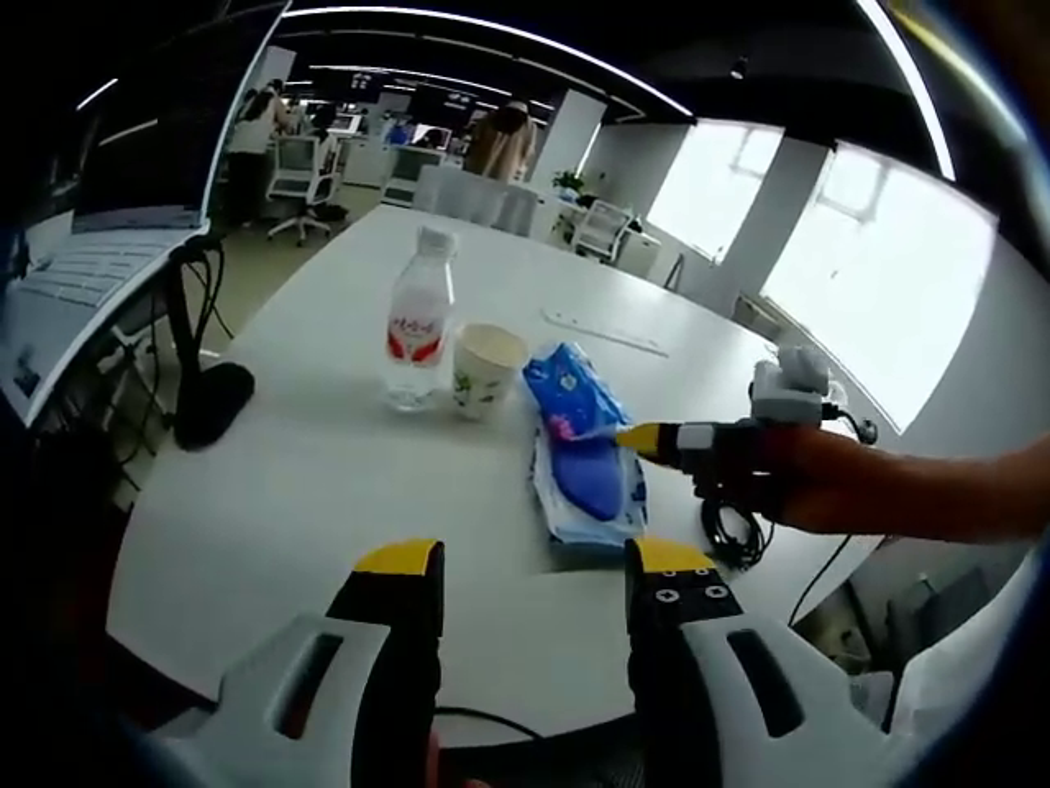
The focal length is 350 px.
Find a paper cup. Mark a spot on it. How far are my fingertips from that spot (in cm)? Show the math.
Where the fingertips would meet: pixel (528, 524), depth: about 12.4 cm
Paper cup: pixel (489, 357), depth: about 32.6 cm
Ahead = object depth - fingertip depth = 32.6 - 12.4 = 20.2 cm
Right of the fingertips: about -4.1 cm
Down from the fingertips: about -8.3 cm
Straight-line distance = sqrt(ahead^2 + right^2 + down^2) = sqrt(20.2^2 + (-4.1)^2 + (-8.3)^2) = 22.2 cm
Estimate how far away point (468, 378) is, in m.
0.315
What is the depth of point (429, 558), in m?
0.093
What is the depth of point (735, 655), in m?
0.046
